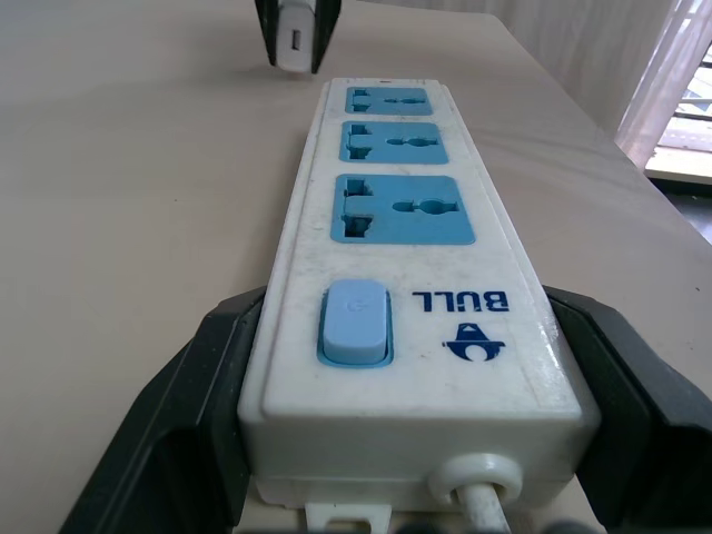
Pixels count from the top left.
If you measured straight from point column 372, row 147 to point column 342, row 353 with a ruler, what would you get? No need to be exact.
0.09 metres
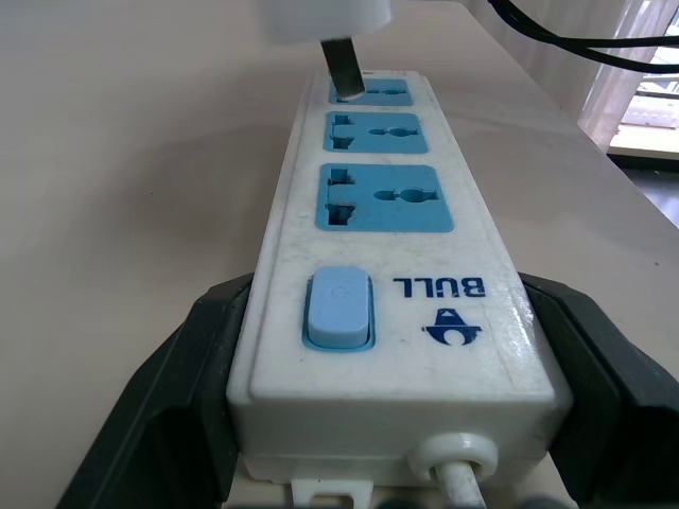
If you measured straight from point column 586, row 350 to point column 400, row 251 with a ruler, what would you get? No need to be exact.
0.04 metres
